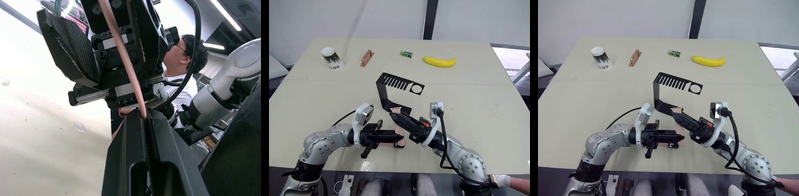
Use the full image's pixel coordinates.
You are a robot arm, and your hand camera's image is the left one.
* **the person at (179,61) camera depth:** 91.1 centimetres
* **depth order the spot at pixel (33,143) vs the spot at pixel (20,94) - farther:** the spot at pixel (20,94)
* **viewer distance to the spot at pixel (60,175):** 18.7 centimetres
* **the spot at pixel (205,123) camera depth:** 31.0 centimetres
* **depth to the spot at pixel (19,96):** 25.1 centimetres
